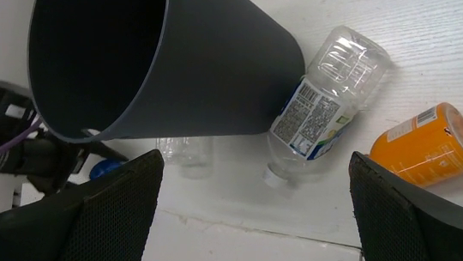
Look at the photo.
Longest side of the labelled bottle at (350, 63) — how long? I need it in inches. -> close to 7.7 in
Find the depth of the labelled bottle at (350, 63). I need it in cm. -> Roughly 34.0 cm.
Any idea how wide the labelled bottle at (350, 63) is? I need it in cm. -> It's about 6.7 cm across.
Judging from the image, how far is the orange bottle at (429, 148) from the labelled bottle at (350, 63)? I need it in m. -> Just about 0.113 m.
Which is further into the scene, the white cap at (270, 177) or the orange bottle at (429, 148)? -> Looks like the white cap.
